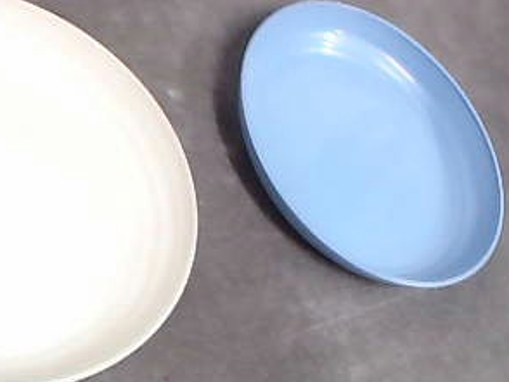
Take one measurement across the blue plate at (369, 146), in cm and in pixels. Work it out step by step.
Real span: about 19.9 cm
Edges: (255, 32), (485, 262)
Span in the image = sqrt((485 - 255)^2 + (262 - 32)^2) = 325 px
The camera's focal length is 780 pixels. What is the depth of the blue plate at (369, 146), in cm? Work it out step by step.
Depth = focal length * real span / span in the image = 780 * 19.9 / 325 = 47.8 cm
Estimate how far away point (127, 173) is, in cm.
40.3
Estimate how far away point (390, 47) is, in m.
0.55
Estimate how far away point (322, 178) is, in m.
0.48
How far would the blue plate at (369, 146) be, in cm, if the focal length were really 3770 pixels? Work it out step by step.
Depth = focal length * real span / span in the image = 3770 * 19.9 / 325 = 230.8 cm
